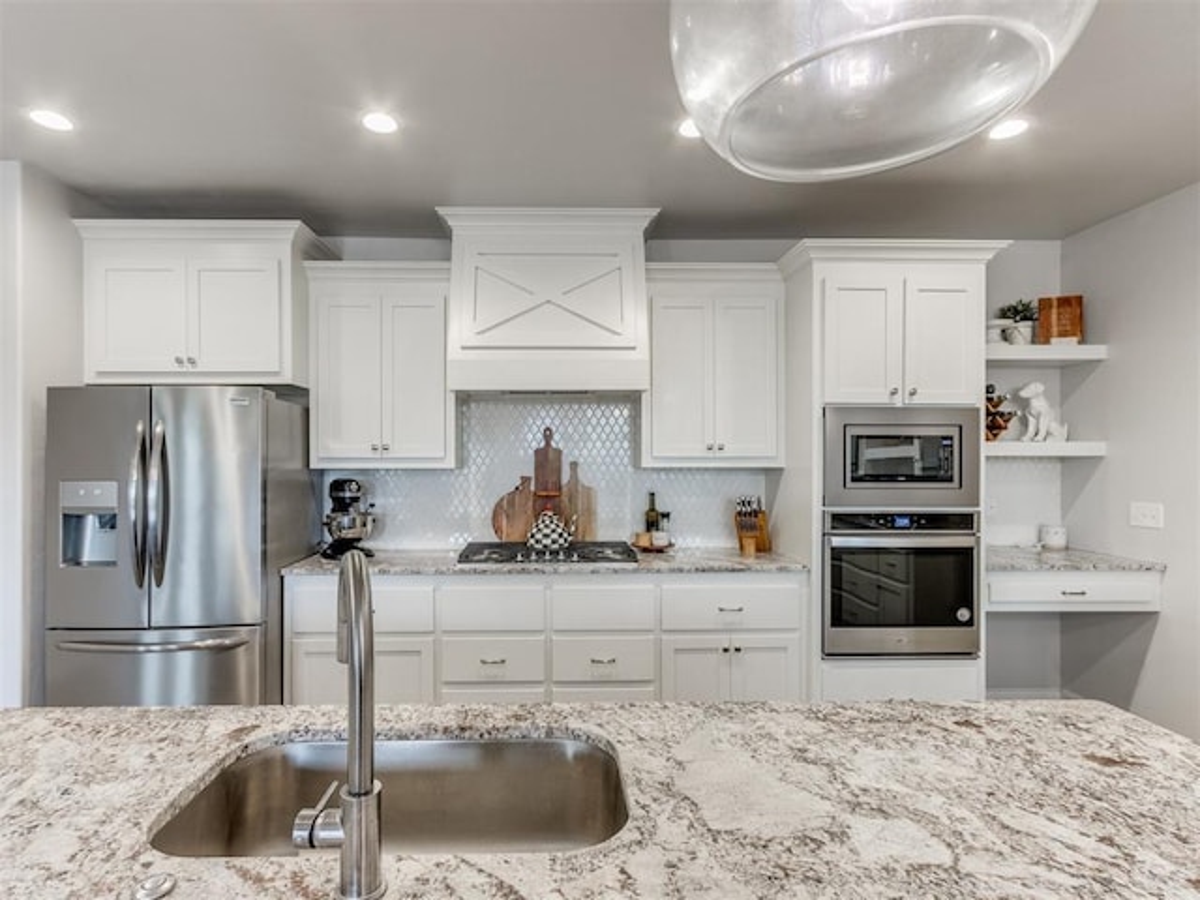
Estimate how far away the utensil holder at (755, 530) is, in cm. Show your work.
Endpoints: (757, 510), (757, 554)
True span ≈ 22.1 cm
Span in pixels = 554 - 510 = 44 px
Focal length ≈ 650 px
Distance from the camera = focal length · true span / span in pixels = 650 · 22.1 / 44 = 326.5 cm
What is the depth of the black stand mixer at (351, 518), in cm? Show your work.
Endpoints: (346, 477), (339, 558)
True span ≈ 39.0 cm
Span in pixels = √((346 - 339)² + (558 - 477)²) = 81 px
Distance from the camera = focal length · true span / span in pixels = 650 · 39.0 / 81 = 313.0 cm
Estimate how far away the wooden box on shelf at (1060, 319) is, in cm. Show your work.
Endpoints: (1061, 294), (1061, 342)
True span ≈ 24.3 cm
Span in pixels = 342 - 294 = 48 px
Distance from the camera = focal length · true span / span in pixels = 650 · 24.3 / 48 = 329.1 cm
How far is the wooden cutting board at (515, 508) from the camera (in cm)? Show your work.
Endpoints: (522, 475), (522, 541)
True span ≈ 34.7 cm
Span in pixels = 541 - 475 = 66 px
Distance from the camera = focal length · true span / span in pixels = 650 · 34.7 / 66 = 341.7 cm
